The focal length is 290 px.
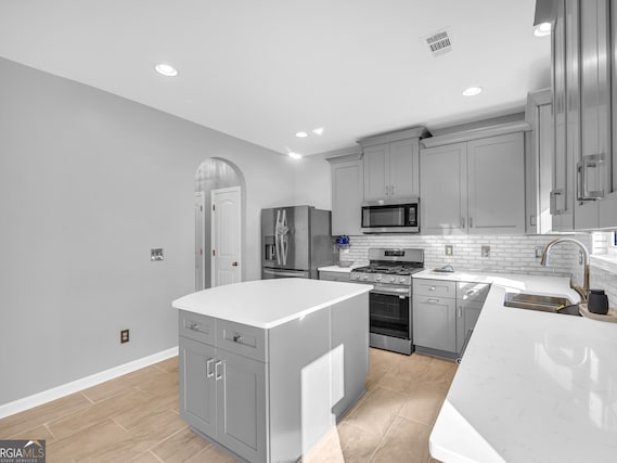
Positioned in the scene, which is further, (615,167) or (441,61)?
(441,61)

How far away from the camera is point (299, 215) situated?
3.98 m

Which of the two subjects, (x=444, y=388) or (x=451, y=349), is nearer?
(x=444, y=388)

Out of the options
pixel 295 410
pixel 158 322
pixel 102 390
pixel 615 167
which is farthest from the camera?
pixel 158 322

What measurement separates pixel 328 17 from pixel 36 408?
11.9ft

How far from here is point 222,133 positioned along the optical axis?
3.88 metres

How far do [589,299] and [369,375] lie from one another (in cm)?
189

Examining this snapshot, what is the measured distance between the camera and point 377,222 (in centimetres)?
375

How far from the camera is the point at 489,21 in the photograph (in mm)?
1742

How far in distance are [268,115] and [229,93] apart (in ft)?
1.86

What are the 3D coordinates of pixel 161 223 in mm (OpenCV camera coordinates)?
(-1605, -84, 3252)

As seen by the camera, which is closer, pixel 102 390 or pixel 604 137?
pixel 604 137

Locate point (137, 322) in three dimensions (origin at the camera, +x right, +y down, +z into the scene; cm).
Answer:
(-174, 93, 304)

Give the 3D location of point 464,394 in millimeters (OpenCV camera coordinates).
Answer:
(415, 430, 743)

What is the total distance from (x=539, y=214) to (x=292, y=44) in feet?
7.55

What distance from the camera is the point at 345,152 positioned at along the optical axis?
14.0 ft

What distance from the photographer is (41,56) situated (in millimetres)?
2310

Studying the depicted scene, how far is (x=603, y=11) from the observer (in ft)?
1.88

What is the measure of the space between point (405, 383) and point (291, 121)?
300cm

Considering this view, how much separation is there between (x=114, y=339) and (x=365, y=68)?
3.36 m

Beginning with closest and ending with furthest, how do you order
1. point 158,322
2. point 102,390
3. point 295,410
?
point 295,410 → point 102,390 → point 158,322

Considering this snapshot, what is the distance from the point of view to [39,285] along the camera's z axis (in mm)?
2484

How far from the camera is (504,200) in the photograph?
9.60ft
